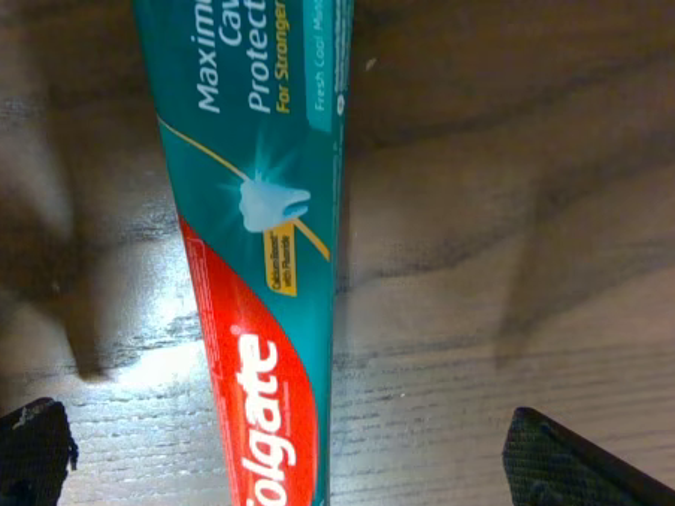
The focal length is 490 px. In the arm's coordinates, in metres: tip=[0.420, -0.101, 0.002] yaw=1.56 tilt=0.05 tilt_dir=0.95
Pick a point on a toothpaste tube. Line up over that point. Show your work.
Toothpaste tube: at (247, 57)
Going straight down, the gripper lands at: (279, 444)
Error right in the image: about -0.005 m
Error up in the image: about 0.070 m
Image right, in the arm's axes = (cos(yaw), sin(yaw)) = (cos(1.56), sin(1.56)) = (0.011, 1.000)
Image up, in the arm's axes = (-sin(yaw), cos(yaw)) = (-1.000, 0.011)
Move = error right * image right + error up * image up = -0.005 * (0.011, 1.000) + 0.070 * (-1.000, 0.011) = (-0.070, -0.004) m
Goal = tip + move = (0.420, -0.101) + (-0.070, -0.004) = (0.350, -0.105) m
Distance to move = sqrt((-0.070)^2 + (-0.004)^2) = 0.070 m
Already lined up (within 0.02 m)? 0.070 >= 0.02, so no
